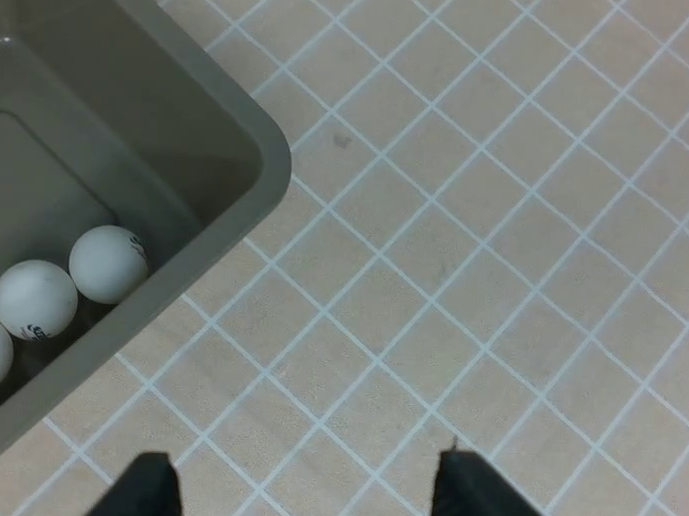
I need to know: is the point at (485, 209) over 890 millimetres from the camera? Answer yes or no.
no
What is the distance between the camera and the point at (175, 37)? No need to be exact.
~429 millimetres
Along the viewing direction, how far away is the point at (679, 236)? No need to be exact.
~557 millimetres
I'm trying to tell which is farther from the camera, the point at (685, 68) or the point at (633, 376).
the point at (685, 68)
